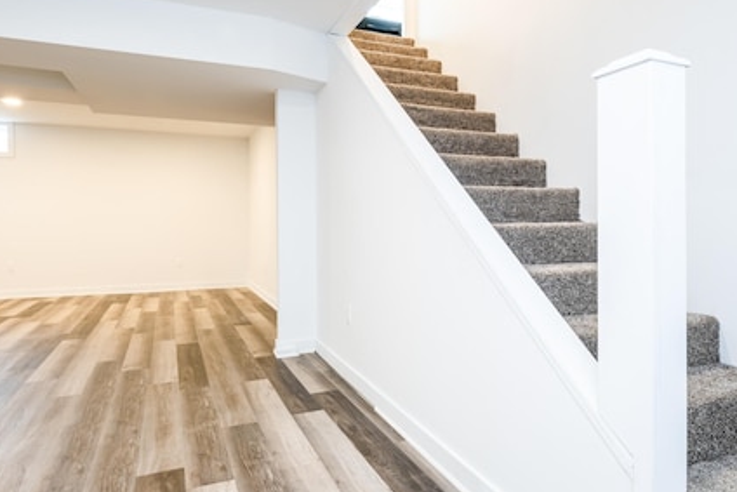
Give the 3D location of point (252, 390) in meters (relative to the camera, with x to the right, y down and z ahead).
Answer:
(-0.67, 0.84, 2.65)

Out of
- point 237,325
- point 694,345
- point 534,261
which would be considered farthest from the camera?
point 237,325

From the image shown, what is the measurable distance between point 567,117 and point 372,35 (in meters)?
2.12

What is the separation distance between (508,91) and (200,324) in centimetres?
344

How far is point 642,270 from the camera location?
982 millimetres

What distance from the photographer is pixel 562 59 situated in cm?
257

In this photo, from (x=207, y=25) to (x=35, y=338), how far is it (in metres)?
3.09

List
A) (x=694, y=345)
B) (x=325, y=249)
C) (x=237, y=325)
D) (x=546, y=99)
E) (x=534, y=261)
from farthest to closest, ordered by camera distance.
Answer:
(x=237, y=325) > (x=325, y=249) > (x=546, y=99) > (x=534, y=261) > (x=694, y=345)

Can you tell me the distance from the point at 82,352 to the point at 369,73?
2.96 metres

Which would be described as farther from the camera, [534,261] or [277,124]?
[277,124]

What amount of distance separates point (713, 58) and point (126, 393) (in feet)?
10.7

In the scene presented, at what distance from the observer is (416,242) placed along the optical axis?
6.36 feet

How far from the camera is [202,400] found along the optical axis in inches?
97.8

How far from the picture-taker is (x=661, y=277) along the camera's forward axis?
0.98 meters

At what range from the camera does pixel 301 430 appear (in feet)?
6.98

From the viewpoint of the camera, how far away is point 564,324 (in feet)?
4.19

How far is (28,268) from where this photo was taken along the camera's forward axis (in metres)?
5.99

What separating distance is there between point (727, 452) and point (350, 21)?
8.89 feet

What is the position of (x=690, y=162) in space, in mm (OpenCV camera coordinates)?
(1329, -345, 1867)

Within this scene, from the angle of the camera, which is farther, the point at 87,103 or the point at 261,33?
the point at 87,103

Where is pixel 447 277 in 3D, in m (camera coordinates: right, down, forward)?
(0.30, 0.12, 1.71)

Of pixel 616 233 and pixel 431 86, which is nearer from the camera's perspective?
pixel 616 233

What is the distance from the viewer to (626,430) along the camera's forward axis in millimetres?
1036
